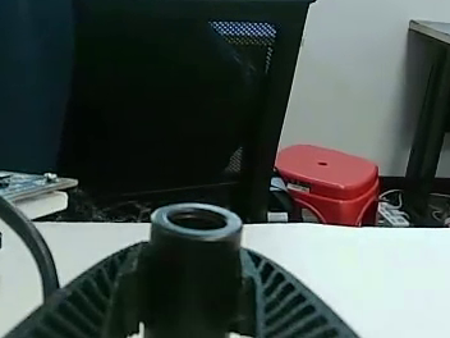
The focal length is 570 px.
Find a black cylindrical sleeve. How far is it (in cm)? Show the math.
Location: (193, 301)
Opposite edges: (142, 297), (237, 301)
Span in pixels = sqrt((237 - 142)**2 + (301 - 297)**2) = 95 px
Actual span ~ 2.2 cm
Depth = focal length * actual span / span in pixels = 570 * 2.2 / 95 = 13.2 cm
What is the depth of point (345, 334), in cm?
10.1
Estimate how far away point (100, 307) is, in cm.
10.7
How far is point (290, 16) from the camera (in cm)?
71.4
